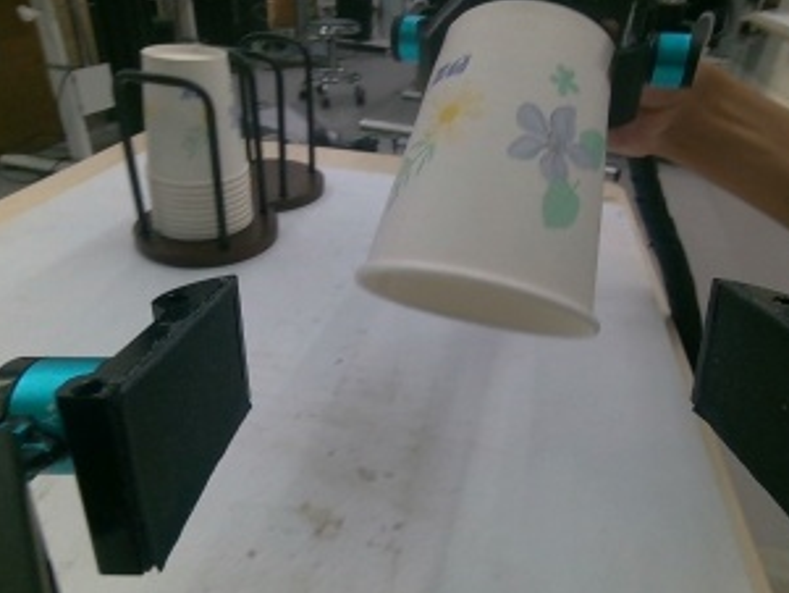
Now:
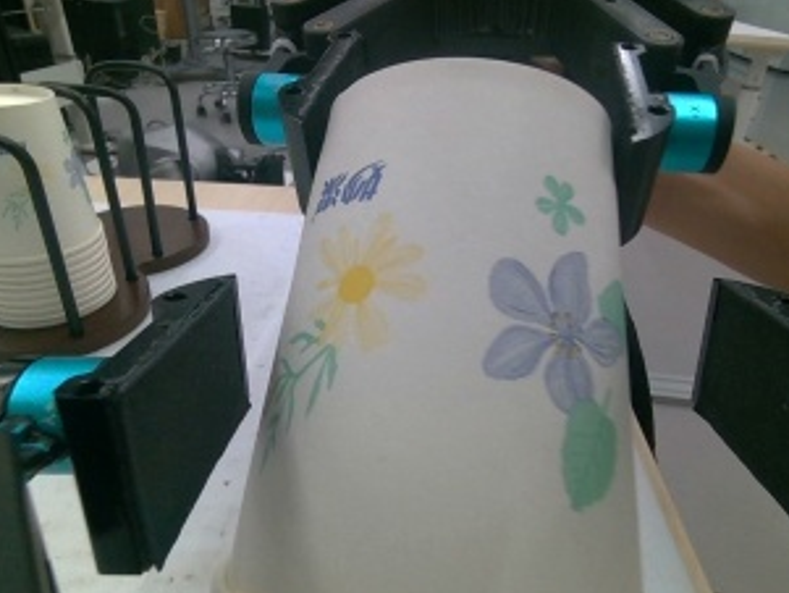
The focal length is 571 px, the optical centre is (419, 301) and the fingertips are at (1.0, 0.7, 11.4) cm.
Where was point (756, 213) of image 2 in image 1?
out of view
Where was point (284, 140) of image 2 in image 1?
[418, 54]
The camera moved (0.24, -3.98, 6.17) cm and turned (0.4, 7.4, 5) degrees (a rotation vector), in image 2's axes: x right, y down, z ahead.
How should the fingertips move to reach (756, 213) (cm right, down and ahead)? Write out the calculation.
Match in image 1: out of view, so can't triangulate
Depth ≈ 27.7 cm
Right of the camera ≈ 16.5 cm
Down from the camera ≈ -4.3 cm
From the fingertips = (right, down, depth) − fingertips = (16.5, -4.3, 27.7) − (1.0, 0.7, 11.4) = (15.5, -5.0, 16.3) cm
Would the fingertips close on that exact spot? no
